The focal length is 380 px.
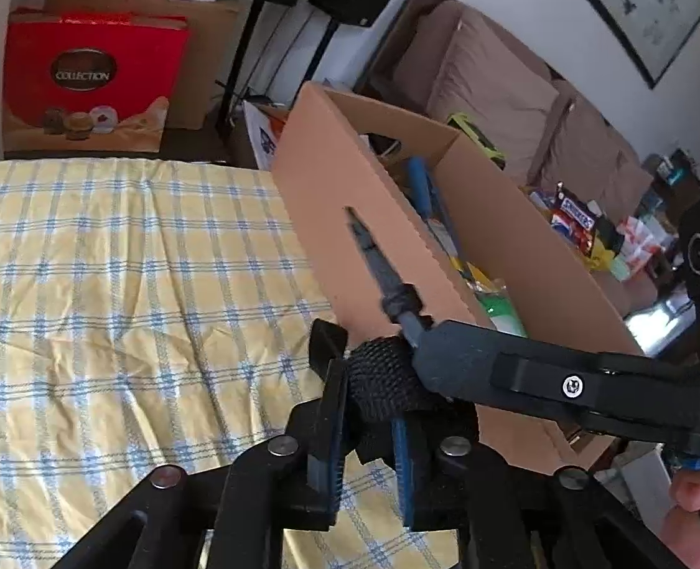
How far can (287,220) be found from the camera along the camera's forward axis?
1.206 ft

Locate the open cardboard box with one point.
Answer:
[374,221]

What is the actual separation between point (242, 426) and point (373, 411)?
0.506 feet

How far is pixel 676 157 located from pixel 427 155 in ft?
10.173

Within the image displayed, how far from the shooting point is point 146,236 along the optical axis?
277 millimetres

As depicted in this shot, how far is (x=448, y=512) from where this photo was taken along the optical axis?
6.5cm

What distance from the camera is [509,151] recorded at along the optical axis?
1085 mm

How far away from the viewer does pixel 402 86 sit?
1.034 metres

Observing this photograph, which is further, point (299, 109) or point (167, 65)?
point (167, 65)

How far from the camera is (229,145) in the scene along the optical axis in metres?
0.772

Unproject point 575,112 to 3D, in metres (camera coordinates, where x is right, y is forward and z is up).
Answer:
(0.894, 1.230, 0.686)

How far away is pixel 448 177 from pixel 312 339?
0.330 metres

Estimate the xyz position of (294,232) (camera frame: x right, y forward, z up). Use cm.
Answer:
(-5.3, 36.1, 4.9)

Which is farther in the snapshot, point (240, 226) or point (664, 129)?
point (664, 129)

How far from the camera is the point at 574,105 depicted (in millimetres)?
1212

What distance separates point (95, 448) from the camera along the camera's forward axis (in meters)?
0.167

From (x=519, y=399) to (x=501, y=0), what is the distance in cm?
144.4

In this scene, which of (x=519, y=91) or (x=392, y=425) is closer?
(x=392, y=425)

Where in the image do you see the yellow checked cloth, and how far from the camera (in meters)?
[62, 309], 0.206 meters
